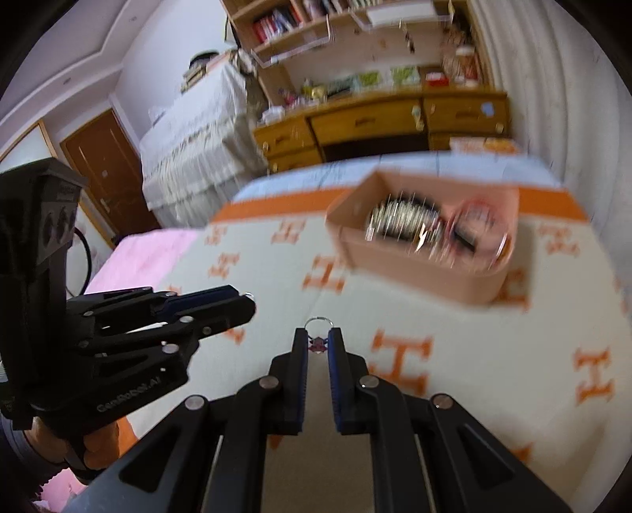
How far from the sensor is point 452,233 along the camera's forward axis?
19.4 cm

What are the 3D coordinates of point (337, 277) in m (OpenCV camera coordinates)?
(0.020, 0.006, 0.240)

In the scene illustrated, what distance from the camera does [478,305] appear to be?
0.516 feet

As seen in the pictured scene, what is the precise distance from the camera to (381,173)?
0.905 ft

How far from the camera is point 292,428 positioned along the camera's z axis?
6.8 cm

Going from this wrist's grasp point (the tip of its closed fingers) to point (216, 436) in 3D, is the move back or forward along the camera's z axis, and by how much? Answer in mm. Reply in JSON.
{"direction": "back", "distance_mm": 67}

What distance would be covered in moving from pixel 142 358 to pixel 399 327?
0.171 m

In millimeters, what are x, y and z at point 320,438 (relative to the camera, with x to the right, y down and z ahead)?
(3, 115, 138)

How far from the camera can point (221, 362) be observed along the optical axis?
0.702 feet

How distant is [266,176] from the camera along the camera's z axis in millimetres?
1310

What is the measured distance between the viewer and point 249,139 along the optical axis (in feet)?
3.847

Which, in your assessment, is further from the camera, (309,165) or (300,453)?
(309,165)

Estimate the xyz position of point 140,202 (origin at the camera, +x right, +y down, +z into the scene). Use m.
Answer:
(-2.413, -0.951, 2.538)

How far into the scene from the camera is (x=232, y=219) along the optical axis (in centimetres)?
44.8

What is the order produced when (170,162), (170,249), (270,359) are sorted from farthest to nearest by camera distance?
(170,162) > (170,249) > (270,359)

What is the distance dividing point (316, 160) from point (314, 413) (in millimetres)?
1119

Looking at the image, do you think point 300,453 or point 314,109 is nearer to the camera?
point 300,453

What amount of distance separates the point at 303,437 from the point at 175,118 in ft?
6.480

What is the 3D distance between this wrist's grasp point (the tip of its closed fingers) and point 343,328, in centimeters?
7.2

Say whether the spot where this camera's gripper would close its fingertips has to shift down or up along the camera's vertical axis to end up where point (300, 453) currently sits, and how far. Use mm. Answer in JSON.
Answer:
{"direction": "down", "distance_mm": 90}

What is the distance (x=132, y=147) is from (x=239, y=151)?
2553mm

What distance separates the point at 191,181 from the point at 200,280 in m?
1.400

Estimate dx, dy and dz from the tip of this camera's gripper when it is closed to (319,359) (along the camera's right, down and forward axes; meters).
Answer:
(0.001, 0.034, 0.056)

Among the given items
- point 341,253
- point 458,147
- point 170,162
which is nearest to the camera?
point 341,253

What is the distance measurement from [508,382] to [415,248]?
5.69 inches

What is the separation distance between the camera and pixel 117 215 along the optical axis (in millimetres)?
2319
